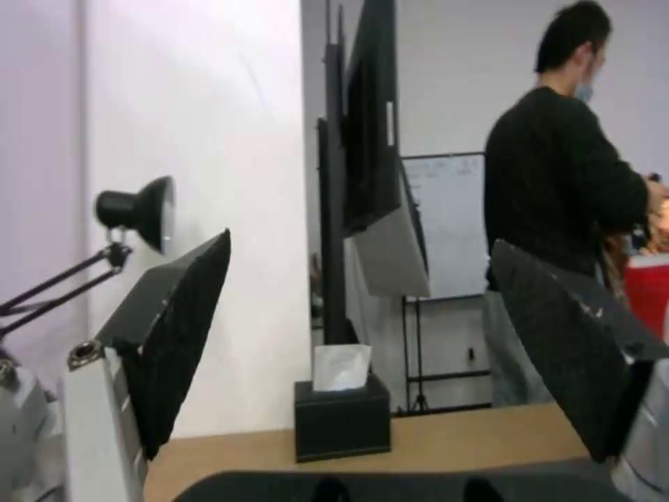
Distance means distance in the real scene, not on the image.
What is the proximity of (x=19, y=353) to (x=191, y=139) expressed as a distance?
524 millimetres

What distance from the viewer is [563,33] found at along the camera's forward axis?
3.889 ft

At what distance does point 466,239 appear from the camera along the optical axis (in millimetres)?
2855

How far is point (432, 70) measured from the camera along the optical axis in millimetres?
2964

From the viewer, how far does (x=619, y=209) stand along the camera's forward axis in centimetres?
101.8

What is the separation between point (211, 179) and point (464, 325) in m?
2.67

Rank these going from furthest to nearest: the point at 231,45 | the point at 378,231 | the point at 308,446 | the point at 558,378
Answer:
1. the point at 378,231
2. the point at 231,45
3. the point at 308,446
4. the point at 558,378

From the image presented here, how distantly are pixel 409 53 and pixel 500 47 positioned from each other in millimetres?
826

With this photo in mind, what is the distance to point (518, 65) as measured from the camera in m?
3.01

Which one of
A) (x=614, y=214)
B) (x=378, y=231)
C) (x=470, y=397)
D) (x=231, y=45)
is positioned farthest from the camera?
(x=470, y=397)

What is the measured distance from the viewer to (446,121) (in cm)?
295.5

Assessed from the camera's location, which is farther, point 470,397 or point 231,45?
point 470,397

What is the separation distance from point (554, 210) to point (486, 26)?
2.42 m

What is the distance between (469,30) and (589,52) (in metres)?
2.09

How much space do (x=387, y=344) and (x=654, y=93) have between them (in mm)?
2854

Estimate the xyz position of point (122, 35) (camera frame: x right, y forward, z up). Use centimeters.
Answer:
(-51.0, 80.7, 39.6)

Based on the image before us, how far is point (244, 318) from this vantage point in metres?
0.82

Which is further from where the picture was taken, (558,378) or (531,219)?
(531,219)

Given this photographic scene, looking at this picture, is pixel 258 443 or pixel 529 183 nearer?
pixel 258 443

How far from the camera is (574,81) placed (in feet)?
3.91

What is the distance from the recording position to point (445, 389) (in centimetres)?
294.6

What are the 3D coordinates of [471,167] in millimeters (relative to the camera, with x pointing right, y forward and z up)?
(1155, 2843, 546)

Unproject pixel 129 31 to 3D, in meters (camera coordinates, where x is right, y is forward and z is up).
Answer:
(-0.492, 0.809, 0.404)
